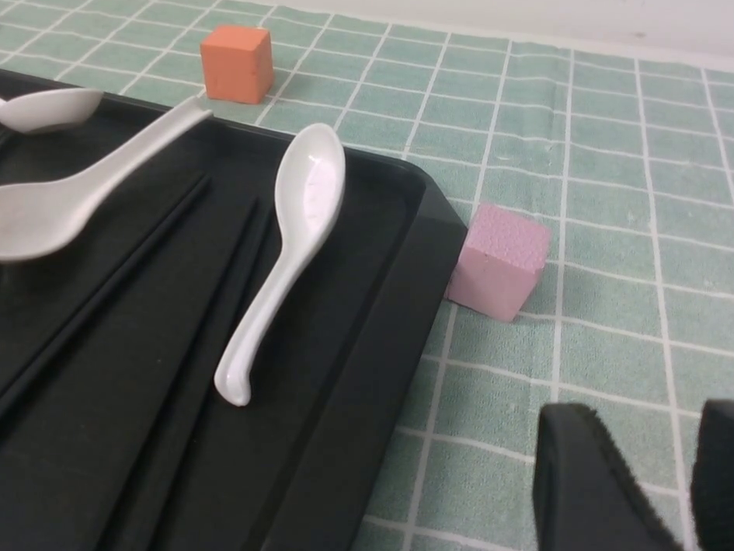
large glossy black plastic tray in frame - Yes
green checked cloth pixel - (627, 189)
